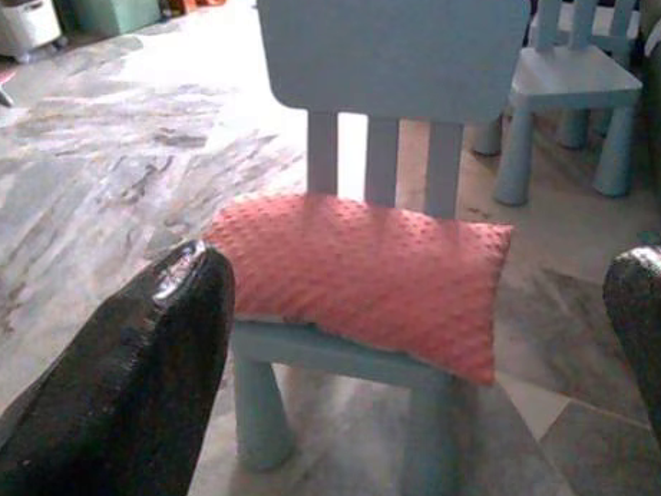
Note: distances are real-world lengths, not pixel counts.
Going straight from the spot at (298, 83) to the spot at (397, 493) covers 24.7 in.
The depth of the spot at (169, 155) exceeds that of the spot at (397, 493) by 33.3 in.
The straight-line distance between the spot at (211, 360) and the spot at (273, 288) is 24.6 in.
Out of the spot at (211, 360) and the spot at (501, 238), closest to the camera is the spot at (211, 360).
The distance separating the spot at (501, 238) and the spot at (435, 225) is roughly 3.5 in.
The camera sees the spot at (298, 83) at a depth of 33.0 in.
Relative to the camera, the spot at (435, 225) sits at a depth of 30.5 in.
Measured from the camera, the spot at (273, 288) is 28.1 in away.
